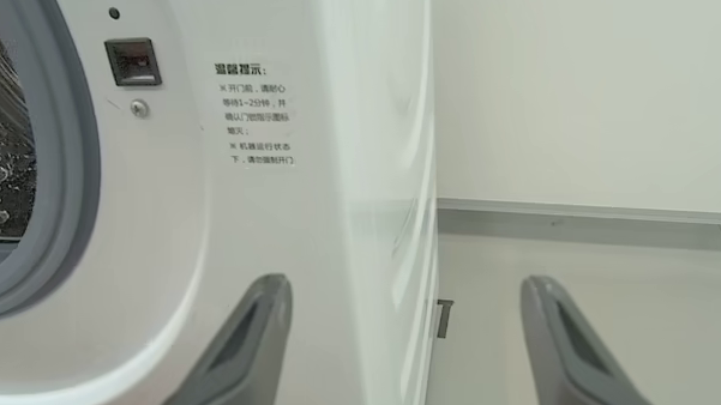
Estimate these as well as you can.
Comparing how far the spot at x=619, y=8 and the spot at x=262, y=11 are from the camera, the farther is the spot at x=619, y=8.
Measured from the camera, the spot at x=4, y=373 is 396 millimeters away.
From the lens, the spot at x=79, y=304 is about 355 millimeters away.
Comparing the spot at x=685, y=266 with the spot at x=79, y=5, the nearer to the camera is the spot at x=79, y=5.
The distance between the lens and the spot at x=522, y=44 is 806 millimeters.
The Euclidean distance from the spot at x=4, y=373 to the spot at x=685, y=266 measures 896 millimeters.
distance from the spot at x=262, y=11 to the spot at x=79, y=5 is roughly 91 millimeters
